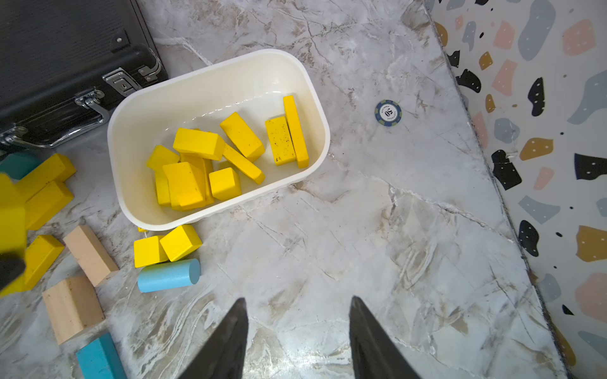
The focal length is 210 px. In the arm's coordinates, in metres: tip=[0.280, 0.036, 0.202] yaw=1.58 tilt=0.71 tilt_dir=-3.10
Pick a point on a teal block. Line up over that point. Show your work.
Teal block: pixel (98, 357)
Going straight down, the gripper lands at: (303, 268)
Error right in the image ≈ -0.237 m
Error up in the image ≈ -0.093 m
Image right, in the arm's axes = (cos(yaw), sin(yaw)) = (cos(1.58), sin(1.58)) = (-0.009, 1.000)
Image up, in the arm's axes = (-sin(yaw), cos(yaw)) = (-1.000, -0.009)
Move = error right · image right + error up · image up = -0.237 · (-0.009, 1.000) + (-0.093) · (-1.000, -0.009) = (0.095, -0.236) m
New position = tip + move = (0.280, 0.036) + (0.095, -0.236) = (0.375, -0.200) m
Distance to move = √(0.095² + (-0.236)²) = 0.254 m
Lined up before the move (within 0.02 m)? 0.254 ≥ 0.02, so no
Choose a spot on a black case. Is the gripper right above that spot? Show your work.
Black case: pixel (79, 54)
Going straight down, the gripper lands at: (303, 268)
Error right in the image ≈ -0.285 m
Error up in the image ≈ 0.244 m
Image right, in the arm's axes = (cos(yaw), sin(yaw)) = (cos(1.58), sin(1.58)) = (-0.009, 1.000)
Image up, in the arm's axes = (-sin(yaw), cos(yaw)) = (-1.000, -0.009)
Move = error right · image right + error up · image up = -0.285 · (-0.009, 1.000) + 0.244 · (-1.000, -0.009) = (-0.241, -0.287) m
New position = tip + move = (0.280, 0.036) + (-0.241, -0.287) = (0.039, -0.251) m
Distance to move = √((-0.241)² + (-0.287)²) = 0.375 m
Lined up (within 0.02 m)? 0.375 ≥ 0.02, so no
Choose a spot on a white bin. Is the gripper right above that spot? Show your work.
White bin: pixel (245, 84)
Going straight down, the gripper lands at: (303, 268)
Error right in the image ≈ -0.082 m
Error up in the image ≈ 0.231 m
Image right, in the arm's axes = (cos(yaw), sin(yaw)) = (cos(1.58), sin(1.58)) = (-0.009, 1.000)
Image up, in the arm's axes = (-sin(yaw), cos(yaw)) = (-1.000, -0.009)
Move = error right · image right + error up · image up = -0.082 · (-0.009, 1.000) + 0.231 · (-1.000, -0.009) = (-0.230, -0.084) m
New position = tip + move = (0.280, 0.036) + (-0.230, -0.084) = (0.050, -0.048) m
Distance to move = √((-0.230)² + (-0.084)²) = 0.245 m
Lined up (within 0.02 m)? 0.245 ≥ 0.02, so no
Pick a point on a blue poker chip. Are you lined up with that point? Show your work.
Blue poker chip: pixel (389, 113)
Going straight down, the gripper lands at: (303, 268)
Error right in the image ≈ 0.128 m
Error up in the image ≈ 0.207 m
Image right, in the arm's axes = (cos(yaw), sin(yaw)) = (cos(1.58), sin(1.58)) = (-0.009, 1.000)
Image up, in the arm's axes = (-sin(yaw), cos(yaw)) = (-1.000, -0.009)
Move = error right · image right + error up · image up = 0.128 · (-0.009, 1.000) + 0.207 · (-1.000, -0.009) = (-0.208, 0.126) m
New position = tip + move = (0.280, 0.036) + (-0.208, 0.126) = (0.072, 0.162) m
Distance to move = √((-0.208)² + 0.126²) = 0.243 m
Lined up (within 0.02 m)? 0.243 ≥ 0.02, so no
